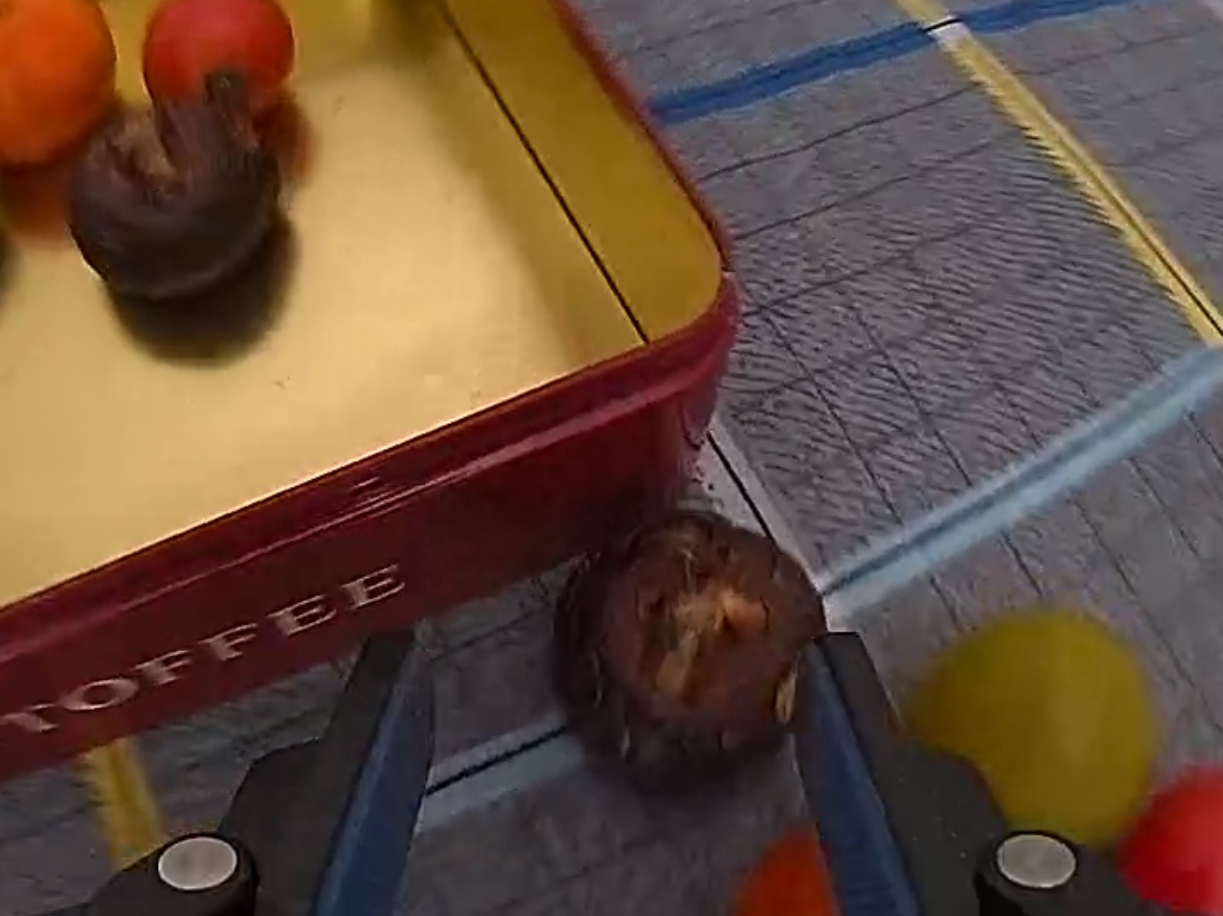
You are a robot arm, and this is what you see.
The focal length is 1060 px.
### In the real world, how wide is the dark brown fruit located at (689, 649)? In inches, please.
~1.5 in

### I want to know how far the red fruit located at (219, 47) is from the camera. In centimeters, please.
~18.7 cm

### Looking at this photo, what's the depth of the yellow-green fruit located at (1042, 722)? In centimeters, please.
~12.6 cm

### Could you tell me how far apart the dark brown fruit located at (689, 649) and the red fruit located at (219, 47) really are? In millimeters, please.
~142 mm

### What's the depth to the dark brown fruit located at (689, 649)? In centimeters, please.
~13.4 cm

